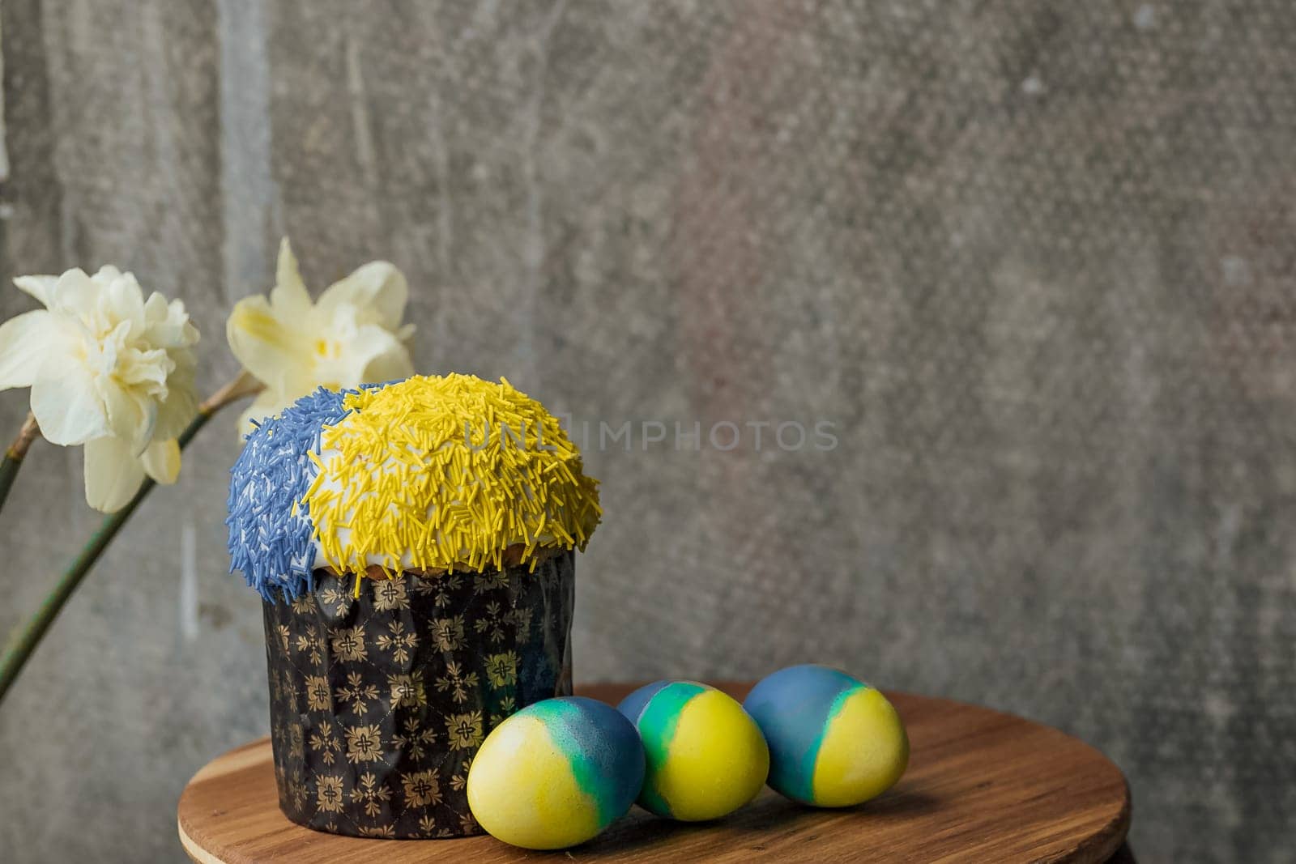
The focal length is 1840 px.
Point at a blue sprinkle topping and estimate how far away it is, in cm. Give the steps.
Location: (280, 496)
Opposite edges: (262, 595), (301, 397)
Span in the image = √((301 - 262)² + (595 - 397)²) = 202 px
Real span ≈ 6.2 cm
Depth = focal length × real span / span in the image = 1840 × 6.2 / 202 = 56.5 cm
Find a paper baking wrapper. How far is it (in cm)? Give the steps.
Location: (407, 689)
Opposite edges: (278, 783), (573, 568)
Span in the image = √((573 - 278)² + (783 - 568)²) = 365 px
Real span ≈ 11.3 cm
Depth = focal length × real span / span in the image = 1840 × 11.3 / 365 = 57.0 cm
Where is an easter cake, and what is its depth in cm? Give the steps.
Location: (406, 589)
Opposite edges: (367, 833), (441, 378)
Span in the image = √((441 - 367)² + (833 - 378)²) = 461 px
Real span ≈ 14.2 cm
Depth = focal length × real span / span in the image = 1840 × 14.2 / 461 = 56.7 cm
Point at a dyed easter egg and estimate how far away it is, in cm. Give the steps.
Location: (556, 773)
Opposite edges: (472, 810), (638, 738)
Span in the image = √((638 - 472)² + (810 - 738)²) = 181 px
Real span ≈ 5.4 cm
Depth = focal length × real span / span in the image = 1840 × 5.4 / 181 = 54.9 cm
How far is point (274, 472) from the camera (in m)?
0.570
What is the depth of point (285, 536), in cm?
56.2
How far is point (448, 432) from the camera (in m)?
0.564
